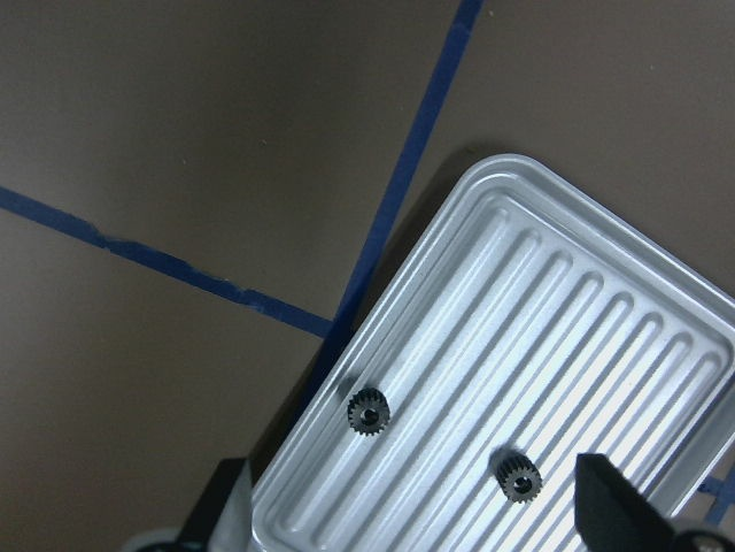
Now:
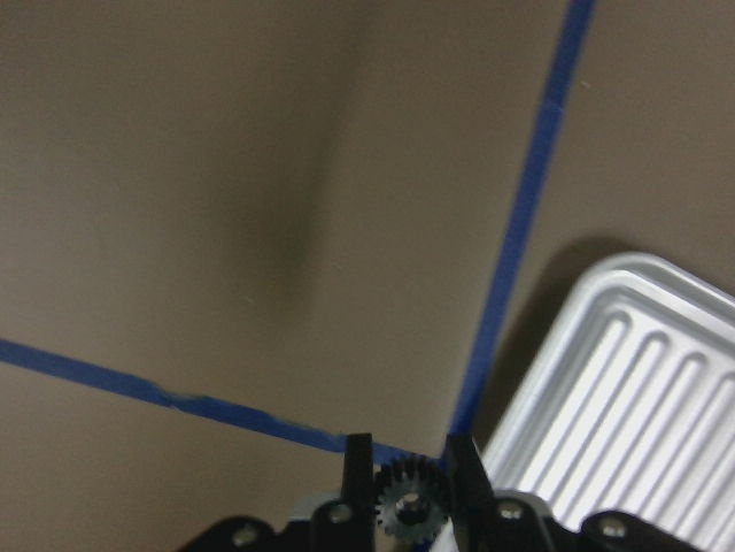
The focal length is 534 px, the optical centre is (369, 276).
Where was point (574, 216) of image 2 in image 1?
[469, 122]
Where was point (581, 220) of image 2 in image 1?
[474, 126]
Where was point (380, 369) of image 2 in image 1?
[291, 236]
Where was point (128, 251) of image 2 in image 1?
[82, 101]
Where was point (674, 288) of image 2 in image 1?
[546, 192]
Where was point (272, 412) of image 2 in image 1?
[193, 263]
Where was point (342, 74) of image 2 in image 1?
out of view
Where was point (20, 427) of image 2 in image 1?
out of view
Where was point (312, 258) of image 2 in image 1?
[242, 128]
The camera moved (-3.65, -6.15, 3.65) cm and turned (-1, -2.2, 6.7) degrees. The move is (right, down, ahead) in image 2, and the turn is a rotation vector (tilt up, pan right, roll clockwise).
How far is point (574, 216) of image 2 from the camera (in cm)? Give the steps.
Match in image 1: (469, 122)
Lens distortion: small
With the camera's turn undone = (469, 122) rotated by (1, 2.2, -6.7) degrees = (471, 99)
Parallax in y = 99 − 216 = -117 px
Pixels from centre = 99 − 276 = -177 px
Depth = (focal length × move down − pixels from centre × move ahead) ÷ parallax = (534 × (-6.15) − (-177) × 3.65) ÷ (-117) = (-3284.1 − (-646.05)) ÷ (-117) = -2638.05 ÷ (-117) = 22.5 cm
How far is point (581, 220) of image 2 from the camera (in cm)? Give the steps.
Match in image 1: (474, 126)
Lens distortion: small
With the camera's turn undone = (474, 126) rotated by (1, 2.2, -6.7) degrees = (477, 102)
Parallax in y = 102 − 220 = -118 px
Pixels from centre = 102 − 276 = -174 px
Depth = (focal length × move down − pixels from centre × move ahead) ÷ parallax = (534 × (-6.15) − (-174) × 3.65) ÷ (-118) = (-3284.1 − (-635.1)) ÷ (-118) = -2649 ÷ (-118) = 22.4 cm
